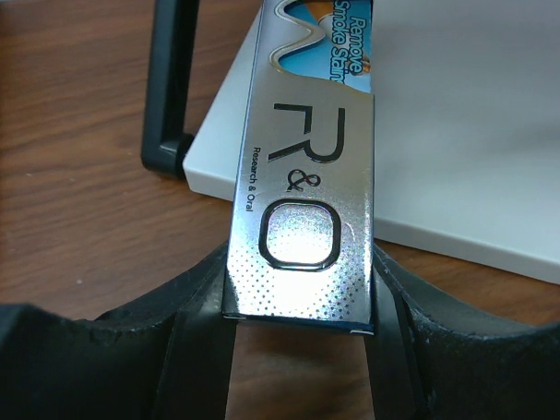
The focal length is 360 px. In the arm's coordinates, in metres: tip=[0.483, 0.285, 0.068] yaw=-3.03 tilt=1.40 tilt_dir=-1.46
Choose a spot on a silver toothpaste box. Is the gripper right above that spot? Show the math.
Silver toothpaste box: at (300, 208)
Where the gripper would land: (299, 247)
Error right in the picture ≈ 0.001 m
Error up in the picture ≈ 0.001 m
Picture right, in the arm's axes = (cos(yaw), sin(yaw)) = (cos(-3.03), sin(-3.03)) = (-0.994, -0.111)
Picture up, in the arm's axes = (-sin(yaw), cos(yaw)) = (0.111, -0.994)
Move = error right × picture right + error up × picture up = 0.001 × (-0.994, -0.111) + 0.001 × (0.111, -0.994) = (-0.001, -0.001) m
Target = tip + move = (0.483, 0.285) + (-0.001, -0.001) = (0.482, 0.284) m
Length of the move = √((-0.001)² + (-0.001)²) = 0.001 m
Lined up (within 0.02 m)? 0.001 < 0.02, so yes
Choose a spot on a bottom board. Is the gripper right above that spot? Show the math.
Bottom board: at (479, 115)
Where the gripper would land: (299, 247)
Error right in the picture ≈ 0.102 m
Error up in the picture ≈ 0.088 m
Picture right, in the arm's axes = (cos(yaw), sin(yaw)) = (cos(-3.03), sin(-3.03)) = (-0.994, -0.111)
Picture up, in the arm's axes = (-sin(yaw), cos(yaw)) = (0.111, -0.994)
Move = error right × picture right + error up × picture up = 0.102 × (-0.994, -0.111) + 0.088 × (0.111, -0.994) = (-0.092, -0.099) m
Target = tip + move = (0.483, 0.285) + (-0.092, -0.099) = (0.391, 0.186) m
Length of the move = √((-0.092)² + (-0.099)²) = 0.135 m
Lined up (within 0.02 m)? 0.135 ≥ 0.02, so no
